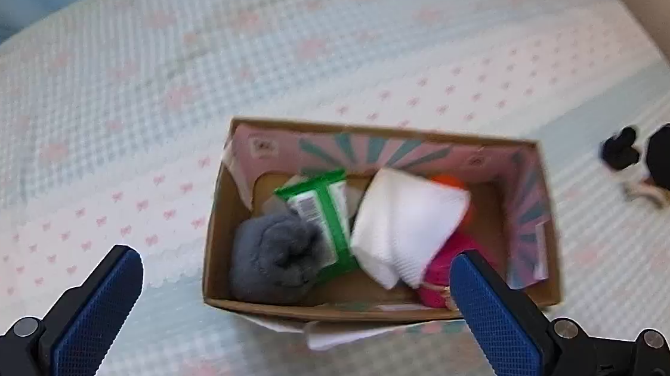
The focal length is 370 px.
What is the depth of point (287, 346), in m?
0.336
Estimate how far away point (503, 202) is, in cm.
38.2
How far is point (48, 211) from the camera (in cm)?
41.2
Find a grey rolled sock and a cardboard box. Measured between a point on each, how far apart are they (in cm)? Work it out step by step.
Grey rolled sock: at (277, 258), depth ≈ 29.8 cm
Cardboard box: at (542, 199), depth ≈ 29.9 cm
Difference in the image plane ≈ 25.9 cm
Depth difference = 29.9 - 29.8 = 0.1 cm
Straight-line distance = √(difference in the image plane² + depth difference²) = √(25.9² + 0.1²) = 25.9 cm
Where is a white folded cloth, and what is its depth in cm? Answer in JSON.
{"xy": [408, 226], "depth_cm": 33.7}
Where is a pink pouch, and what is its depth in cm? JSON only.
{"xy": [435, 270], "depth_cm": 28.0}
